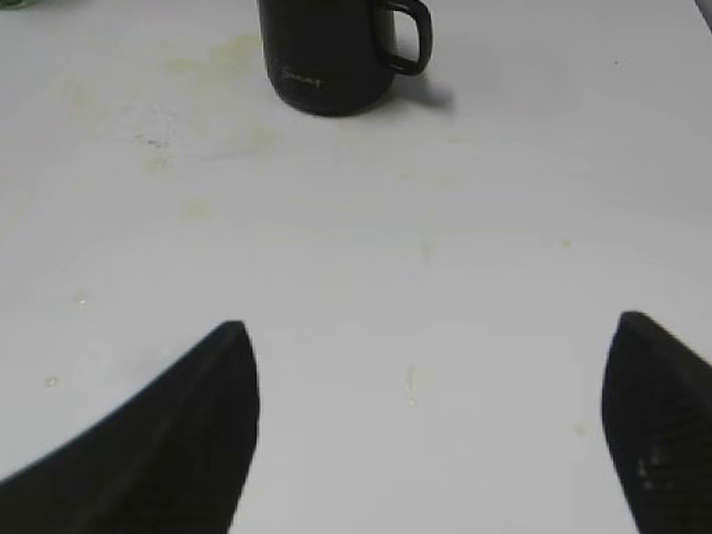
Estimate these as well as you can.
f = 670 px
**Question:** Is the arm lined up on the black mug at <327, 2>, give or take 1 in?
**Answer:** no

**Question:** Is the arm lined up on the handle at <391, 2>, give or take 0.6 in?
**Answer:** no

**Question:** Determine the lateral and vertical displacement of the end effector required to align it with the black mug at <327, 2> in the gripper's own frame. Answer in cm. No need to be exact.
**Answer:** left 6 cm / up 3 cm

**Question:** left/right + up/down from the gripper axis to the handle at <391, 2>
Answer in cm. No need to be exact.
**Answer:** left 2 cm / up 3 cm

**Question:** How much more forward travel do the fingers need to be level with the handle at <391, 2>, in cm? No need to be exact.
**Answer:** 33 cm

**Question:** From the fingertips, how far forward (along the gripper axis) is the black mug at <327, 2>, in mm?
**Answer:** 307 mm

